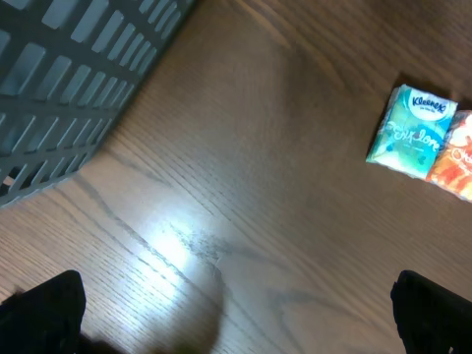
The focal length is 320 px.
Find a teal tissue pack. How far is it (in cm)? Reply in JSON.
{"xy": [420, 112], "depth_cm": 28.2}
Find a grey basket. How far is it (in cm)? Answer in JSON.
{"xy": [34, 65], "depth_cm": 15.2}
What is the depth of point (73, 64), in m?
0.182
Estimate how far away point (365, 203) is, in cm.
32.2
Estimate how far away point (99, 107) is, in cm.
26.1
